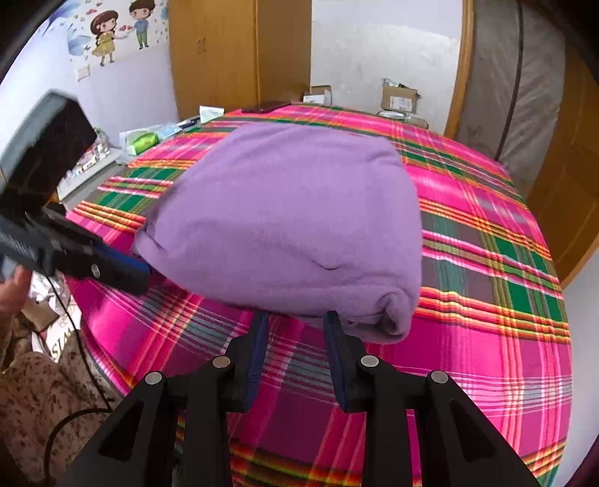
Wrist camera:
I want to know how far pixel (216, 219) is from the camera.
Around 14.0 cm.

What's the depth to pixel (438, 281)?
16.9 cm.

Along the viewing direction, how far away is pixel (268, 66)?
Its depth is about 91.0 cm.

Tell me the distance from the camera to pixel (374, 253).
Maybe 12.7 cm.

Compute the depth of pixel (222, 322) in camera coordinates.
It's roughly 14.5 cm from the lens.

I'm trying to tell which is farther from the camera, pixel (411, 144) or pixel (442, 201).
pixel (411, 144)

How far do you reckon pixel (442, 201) is from pixel (374, 253)?
Approximately 20.2 cm.

